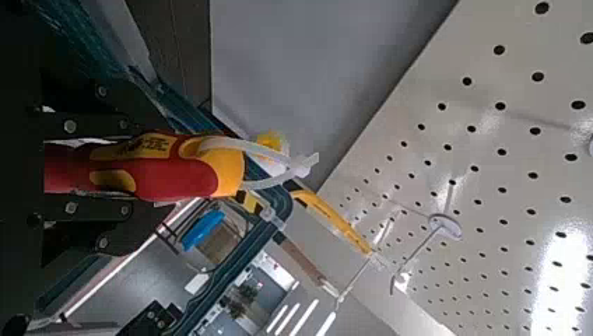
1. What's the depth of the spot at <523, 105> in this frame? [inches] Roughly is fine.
8 inches.
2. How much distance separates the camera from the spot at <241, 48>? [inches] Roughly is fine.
16 inches.
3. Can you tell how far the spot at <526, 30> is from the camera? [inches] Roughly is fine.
7 inches.
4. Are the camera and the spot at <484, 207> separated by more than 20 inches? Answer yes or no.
No.
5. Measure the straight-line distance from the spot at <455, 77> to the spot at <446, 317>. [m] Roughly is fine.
0.41 metres.
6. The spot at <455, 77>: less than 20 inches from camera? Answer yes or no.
Yes.
